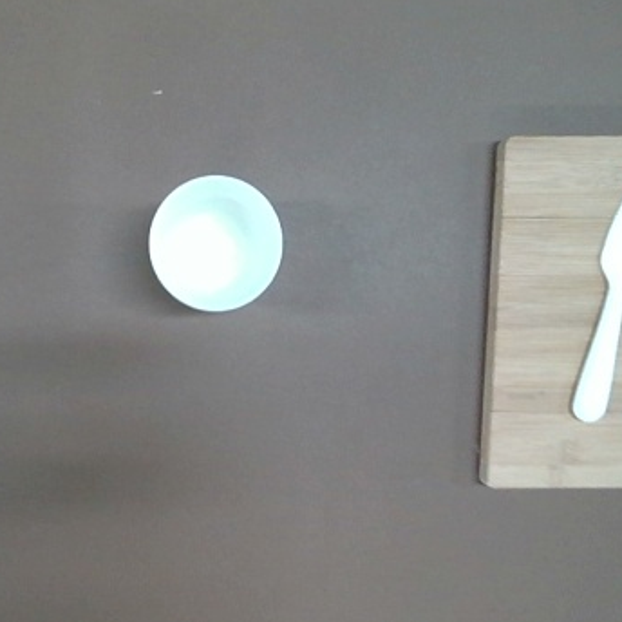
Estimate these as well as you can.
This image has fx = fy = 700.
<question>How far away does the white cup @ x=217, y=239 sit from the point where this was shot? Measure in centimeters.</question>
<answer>approx. 46.5 centimeters</answer>
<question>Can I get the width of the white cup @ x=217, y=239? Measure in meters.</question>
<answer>approx. 0.081 meters</answer>
